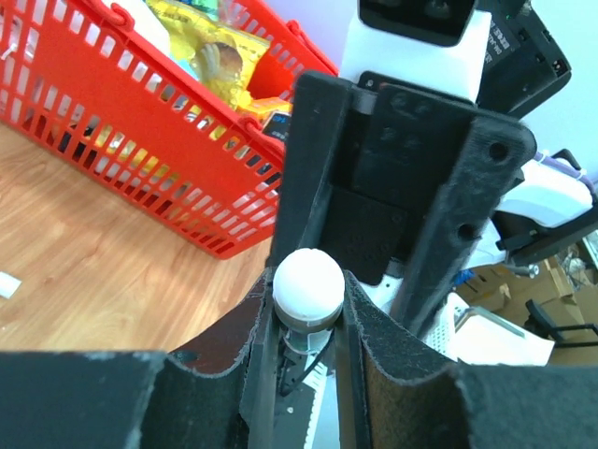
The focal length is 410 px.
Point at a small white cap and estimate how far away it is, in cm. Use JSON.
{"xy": [308, 289], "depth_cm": 9.5}
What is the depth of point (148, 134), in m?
0.449
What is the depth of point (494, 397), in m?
0.032
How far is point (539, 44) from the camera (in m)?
0.199
